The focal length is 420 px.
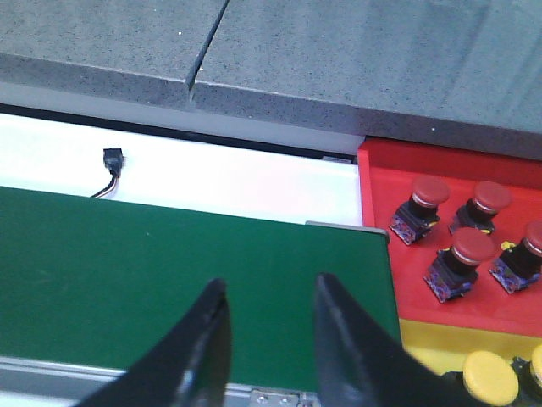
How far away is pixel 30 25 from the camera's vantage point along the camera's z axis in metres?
0.53

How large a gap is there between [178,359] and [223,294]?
0.03 metres

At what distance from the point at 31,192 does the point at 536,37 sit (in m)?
0.75

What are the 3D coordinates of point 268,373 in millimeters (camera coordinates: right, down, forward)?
(0, 125, 292)

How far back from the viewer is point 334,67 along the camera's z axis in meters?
0.54

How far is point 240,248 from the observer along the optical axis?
36.0cm

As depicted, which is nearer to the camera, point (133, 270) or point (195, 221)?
point (133, 270)

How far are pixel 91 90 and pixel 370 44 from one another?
38.0cm

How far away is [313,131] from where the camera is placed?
20.99 inches

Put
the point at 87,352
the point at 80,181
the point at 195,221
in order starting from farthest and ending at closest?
1. the point at 80,181
2. the point at 195,221
3. the point at 87,352

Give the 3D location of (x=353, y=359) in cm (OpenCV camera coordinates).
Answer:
(1.5, 2.9, 7.4)

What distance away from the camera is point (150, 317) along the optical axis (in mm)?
310

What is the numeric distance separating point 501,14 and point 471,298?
21.68 inches

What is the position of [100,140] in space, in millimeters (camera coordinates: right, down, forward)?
(-216, -68, 538)

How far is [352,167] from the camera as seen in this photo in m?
0.55

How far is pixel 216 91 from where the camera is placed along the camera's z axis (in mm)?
489

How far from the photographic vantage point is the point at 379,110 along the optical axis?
1.588 ft

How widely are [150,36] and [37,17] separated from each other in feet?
0.49

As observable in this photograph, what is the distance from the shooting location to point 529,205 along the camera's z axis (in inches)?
21.06

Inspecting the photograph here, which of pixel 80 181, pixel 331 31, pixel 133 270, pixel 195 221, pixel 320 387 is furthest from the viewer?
pixel 331 31

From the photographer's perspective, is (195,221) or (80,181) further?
(80,181)

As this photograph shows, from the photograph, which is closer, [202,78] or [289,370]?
[289,370]

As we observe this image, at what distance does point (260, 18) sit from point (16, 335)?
512mm
